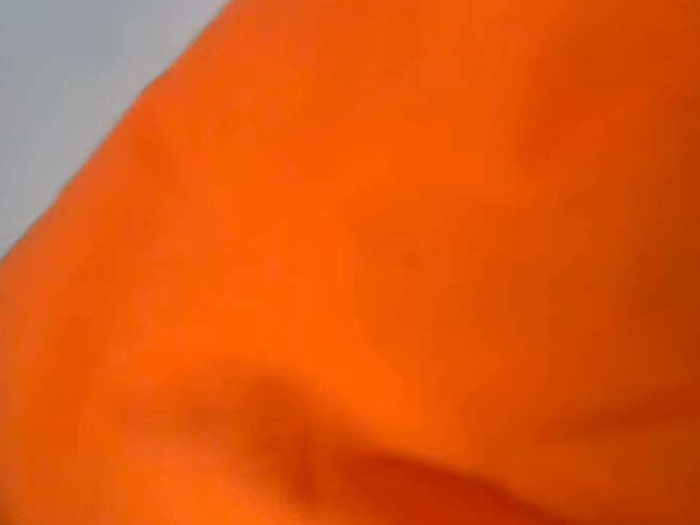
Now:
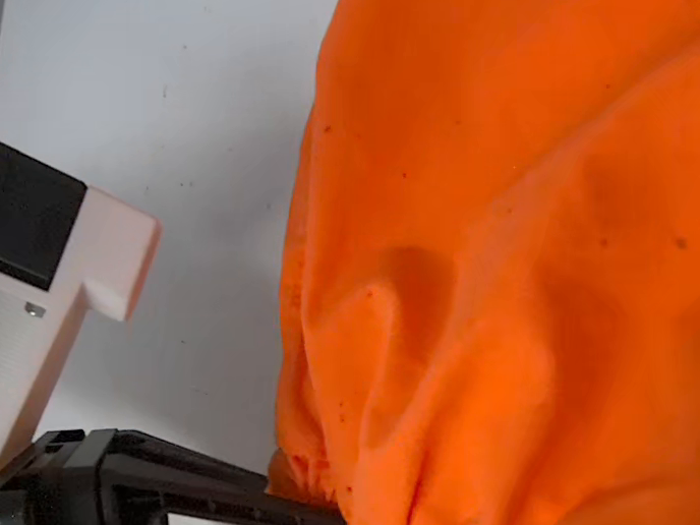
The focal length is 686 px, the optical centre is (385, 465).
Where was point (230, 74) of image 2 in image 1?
out of view
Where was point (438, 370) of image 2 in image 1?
moved
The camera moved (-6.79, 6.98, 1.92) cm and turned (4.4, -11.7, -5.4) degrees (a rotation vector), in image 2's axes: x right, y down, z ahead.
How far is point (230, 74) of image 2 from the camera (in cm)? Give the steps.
Match in image 1: out of view, so can't triangulate
Depth by eye ≈ 32.0 cm
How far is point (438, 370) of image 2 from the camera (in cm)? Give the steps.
Match in image 1: it moved, so can't triangulate
Depth by eye ≈ 17.8 cm
